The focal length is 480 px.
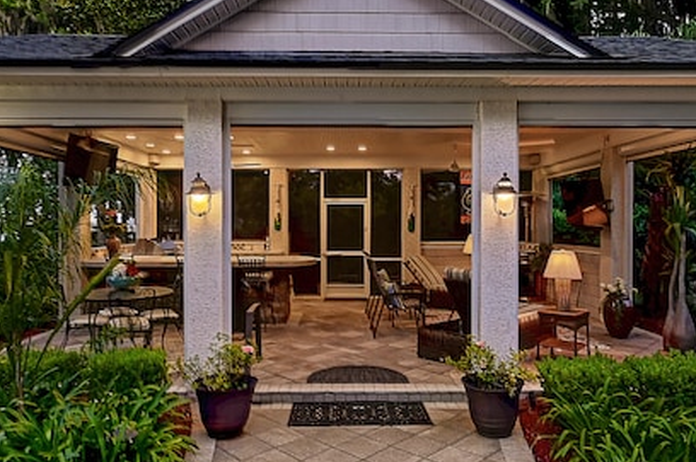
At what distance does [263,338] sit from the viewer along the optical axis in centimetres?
787

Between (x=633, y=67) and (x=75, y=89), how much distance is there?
6.02 metres

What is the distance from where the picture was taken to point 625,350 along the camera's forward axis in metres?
7.00

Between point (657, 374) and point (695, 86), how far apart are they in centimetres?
326

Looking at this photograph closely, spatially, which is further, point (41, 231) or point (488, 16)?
point (488, 16)

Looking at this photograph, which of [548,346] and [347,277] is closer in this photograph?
[548,346]

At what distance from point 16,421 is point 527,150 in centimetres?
1051

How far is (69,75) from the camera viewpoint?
200 inches

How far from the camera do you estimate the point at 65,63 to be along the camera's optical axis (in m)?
4.97

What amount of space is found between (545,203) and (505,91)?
6.26 meters

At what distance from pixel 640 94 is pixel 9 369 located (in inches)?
280

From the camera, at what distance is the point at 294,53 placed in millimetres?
5825

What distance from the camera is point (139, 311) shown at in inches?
297

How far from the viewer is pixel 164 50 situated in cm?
573

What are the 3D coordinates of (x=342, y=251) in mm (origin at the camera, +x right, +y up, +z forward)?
(-144, -489, 11687)

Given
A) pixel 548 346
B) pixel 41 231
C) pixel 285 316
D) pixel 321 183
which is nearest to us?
pixel 41 231

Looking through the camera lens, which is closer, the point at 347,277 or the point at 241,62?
the point at 241,62

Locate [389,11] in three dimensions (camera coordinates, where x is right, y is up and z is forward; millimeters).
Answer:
(518, 2730, 5970)

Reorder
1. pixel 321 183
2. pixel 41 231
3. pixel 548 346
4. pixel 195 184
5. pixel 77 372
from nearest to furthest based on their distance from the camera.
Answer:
pixel 41 231 → pixel 77 372 → pixel 195 184 → pixel 548 346 → pixel 321 183

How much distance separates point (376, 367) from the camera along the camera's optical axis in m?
6.27

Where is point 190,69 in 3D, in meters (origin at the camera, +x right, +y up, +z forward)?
(-1.62, 1.67, 4.96)

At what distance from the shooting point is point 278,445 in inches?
174

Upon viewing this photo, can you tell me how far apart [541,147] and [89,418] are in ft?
32.9
